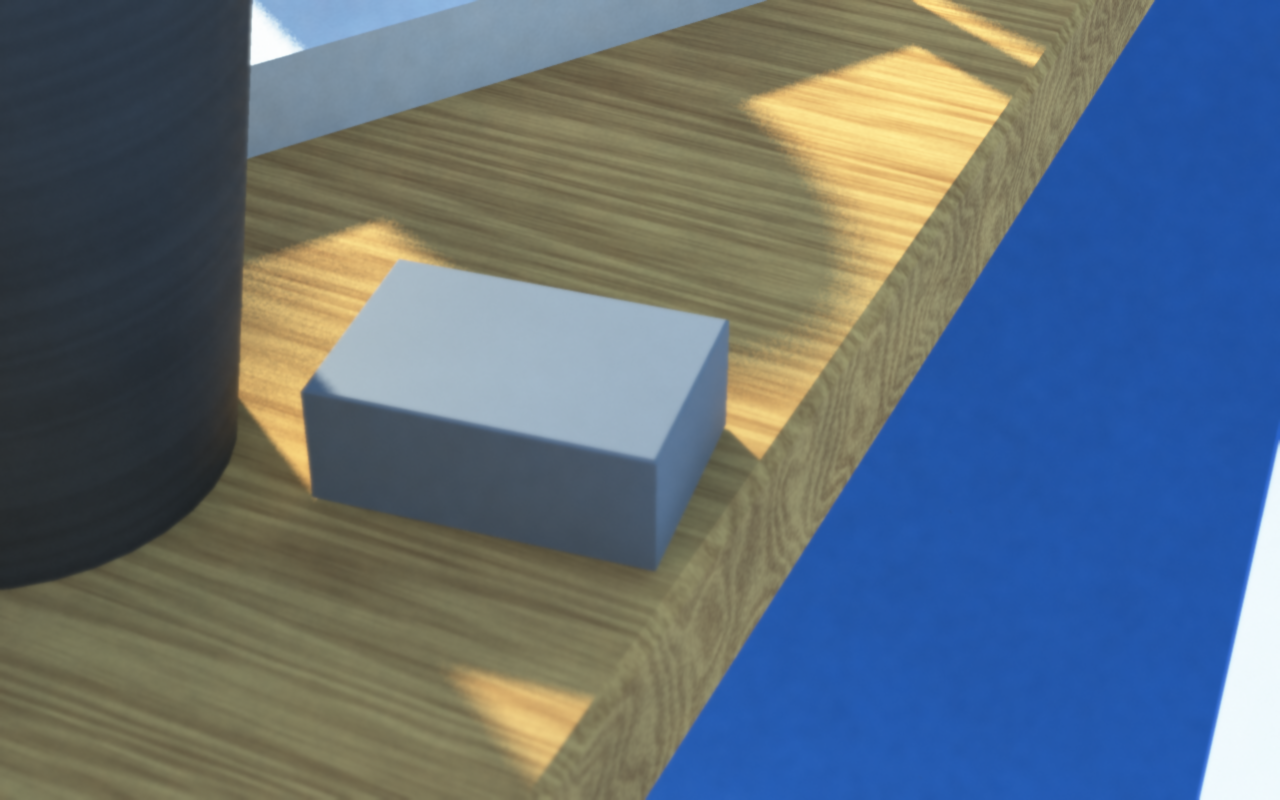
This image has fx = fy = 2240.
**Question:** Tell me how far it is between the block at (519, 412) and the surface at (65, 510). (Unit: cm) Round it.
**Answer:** 6 cm.

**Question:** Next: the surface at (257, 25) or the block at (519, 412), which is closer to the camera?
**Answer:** The block at (519, 412).

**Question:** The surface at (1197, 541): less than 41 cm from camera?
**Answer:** No.

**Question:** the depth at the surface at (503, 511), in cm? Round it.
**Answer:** 30 cm.

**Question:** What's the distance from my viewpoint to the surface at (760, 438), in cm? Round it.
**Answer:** 32 cm.

